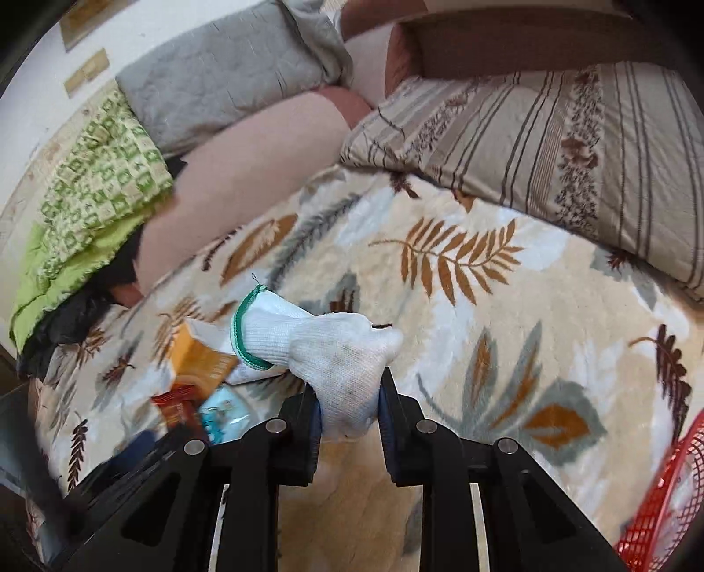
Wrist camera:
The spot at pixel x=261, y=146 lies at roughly 496 millimetres from the camera.
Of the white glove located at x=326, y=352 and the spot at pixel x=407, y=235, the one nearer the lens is the white glove located at x=326, y=352.
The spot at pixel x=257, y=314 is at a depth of 140 millimetres.
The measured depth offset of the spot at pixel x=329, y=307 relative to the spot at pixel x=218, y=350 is 70 millimetres.
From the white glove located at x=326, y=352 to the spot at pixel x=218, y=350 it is 135 millimetres.
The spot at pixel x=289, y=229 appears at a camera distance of 419 millimetres.
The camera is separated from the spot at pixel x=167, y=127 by 416 millimetres.
